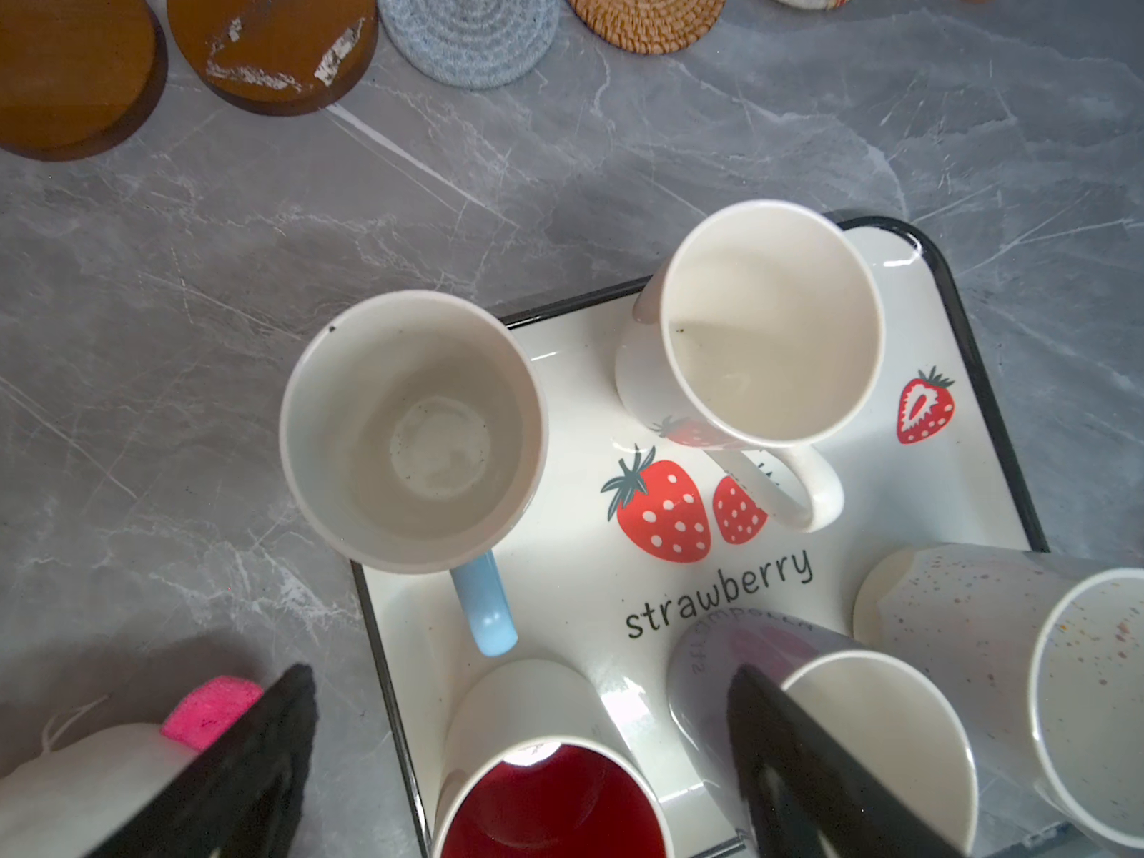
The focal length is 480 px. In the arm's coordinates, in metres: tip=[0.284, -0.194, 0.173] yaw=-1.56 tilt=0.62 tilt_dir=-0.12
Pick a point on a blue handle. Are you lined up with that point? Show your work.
Blue handle: pixel (477, 579)
Where the gripper would land, going straight down: (500, 618)
Gap right in the picture ~ -0.008 m
Gap up in the picture ~ 0.012 m
Picture right, in the arm's axes = (cos(yaw), sin(yaw)) = (cos(-1.56), sin(-1.56)) = (0.011, -1.000)
Picture up, in the arm's axes = (-sin(yaw), cos(yaw)) = (1.000, 0.011)
Move = gap right * picture right + gap up * picture up = -0.008 * (0.011, -1.000) + 0.012 * (1.000, 0.011) = (0.012, 0.008) m
Target = tip + move = (0.284, -0.194) + (0.012, 0.008) = (0.296, -0.186) m
Distance to move = sqrt(0.012**2 + 0.008**2) = 0.014 m
Lined up (within 0.02 m)? 0.014 < 0.02, so yes
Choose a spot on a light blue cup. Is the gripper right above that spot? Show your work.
Light blue cup: pixel (415, 412)
Where the gripper would land, going straight down: (500, 618)
Gap right in the picture ~ -0.039 m
Gap up in the picture ~ 0.077 m
Picture right, in the arm's axes = (cos(yaw), sin(yaw)) = (cos(-1.56), sin(-1.56)) = (0.011, -1.000)
Picture up, in the arm's axes = (-sin(yaw), cos(yaw)) = (1.000, 0.011)
Move = gap right * picture right + gap up * picture up = -0.039 * (0.011, -1.000) + 0.077 * (1.000, 0.011) = (0.077, 0.040) m
Target = tip + move = (0.284, -0.194) + (0.077, 0.040) = (0.361, -0.154) m
Distance to move = sqrt(0.077**2 + 0.040**2) = 0.087 m
Lined up (within 0.02 m)? 0.087 >= 0.02, so no
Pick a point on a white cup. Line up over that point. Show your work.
White cup: pixel (753, 334)
Where the gripper would land, going straight down: (500, 618)
Gap right in the picture ~ 0.115 m
Gap up in the picture ~ 0.104 m
Picture right, in the arm's axes = (cos(yaw), sin(yaw)) = (cos(-1.56), sin(-1.56)) = (0.011, -1.000)
Picture up, in the arm's axes = (-sin(yaw), cos(yaw)) = (1.000, 0.011)
Move = gap right * picture right + gap up * picture up = 0.115 * (0.011, -1.000) + 0.104 * (1.000, 0.011) = (0.105, -0.114) m
Target = tip + move = (0.284, -0.194) + (0.105, -0.114) = (0.389, -0.308) m
Distance to move = sqrt(0.105**2 + (-0.114)**2) = 0.155 m
Already lined up (within 0.02 m)? 0.155 >= 0.02, so no
